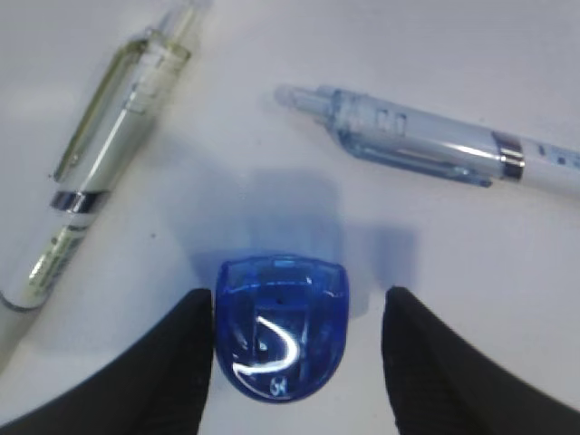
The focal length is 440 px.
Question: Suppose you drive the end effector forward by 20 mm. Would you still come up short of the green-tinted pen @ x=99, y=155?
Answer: no

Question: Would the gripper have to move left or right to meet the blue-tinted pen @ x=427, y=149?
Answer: I'd say right.

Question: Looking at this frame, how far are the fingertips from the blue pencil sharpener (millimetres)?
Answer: The gap is 5 mm.

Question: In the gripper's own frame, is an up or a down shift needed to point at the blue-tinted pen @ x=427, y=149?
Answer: Move up.

